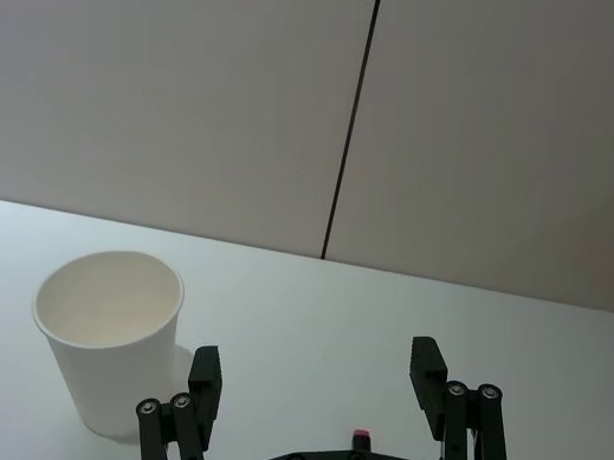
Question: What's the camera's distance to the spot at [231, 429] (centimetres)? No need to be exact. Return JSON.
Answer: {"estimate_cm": 36}

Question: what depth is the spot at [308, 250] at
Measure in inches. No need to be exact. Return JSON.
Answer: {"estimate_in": 21}

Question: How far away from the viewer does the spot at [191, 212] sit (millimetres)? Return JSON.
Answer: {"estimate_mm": 517}

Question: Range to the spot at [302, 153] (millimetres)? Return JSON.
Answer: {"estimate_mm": 462}

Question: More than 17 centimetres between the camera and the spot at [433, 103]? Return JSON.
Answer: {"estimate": true}

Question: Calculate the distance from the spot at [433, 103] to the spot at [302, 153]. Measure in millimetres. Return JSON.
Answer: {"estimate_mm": 132}

